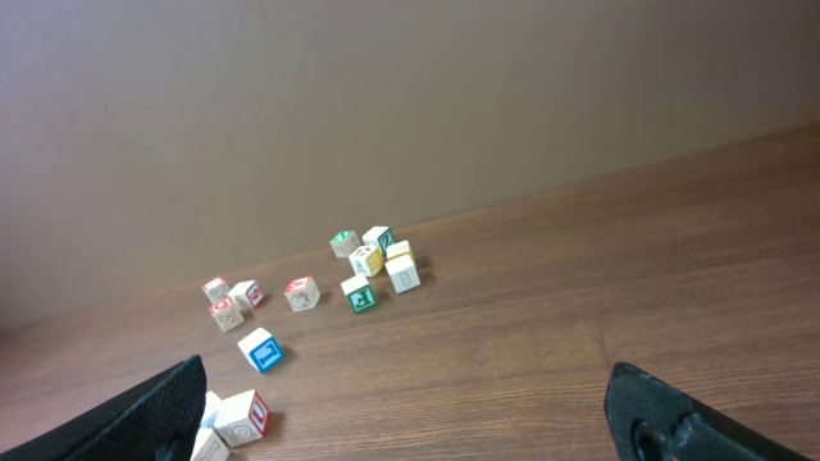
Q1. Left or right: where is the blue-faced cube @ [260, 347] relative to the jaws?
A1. left

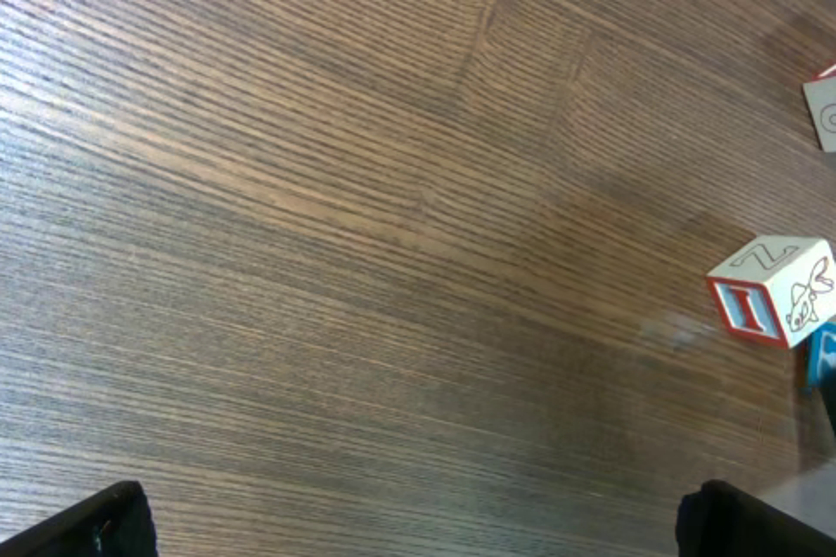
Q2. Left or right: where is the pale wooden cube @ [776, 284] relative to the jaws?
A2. right

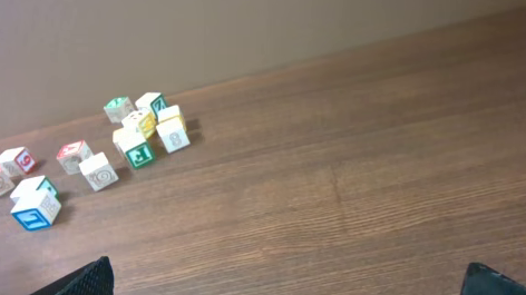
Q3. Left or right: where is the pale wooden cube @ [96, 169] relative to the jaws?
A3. left

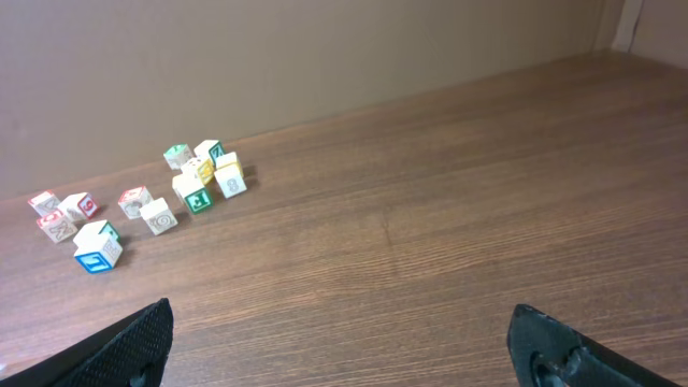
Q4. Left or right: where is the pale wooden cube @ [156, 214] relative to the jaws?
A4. left

